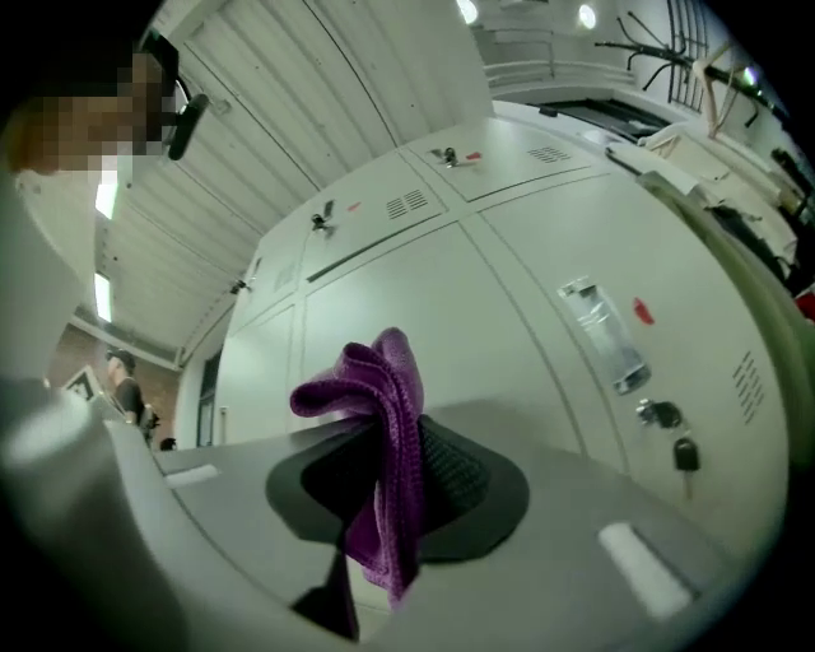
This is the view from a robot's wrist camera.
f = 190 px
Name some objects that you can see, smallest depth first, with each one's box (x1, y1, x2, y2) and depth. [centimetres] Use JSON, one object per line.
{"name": "white metal locker", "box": [302, 224, 581, 452], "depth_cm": 15.4}
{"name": "white metal locker", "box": [213, 307, 294, 444], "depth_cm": 26.5}
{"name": "white metal locker", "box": [302, 152, 446, 280], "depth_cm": 34.0}
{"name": "white metal locker", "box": [229, 205, 309, 332], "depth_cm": 40.4}

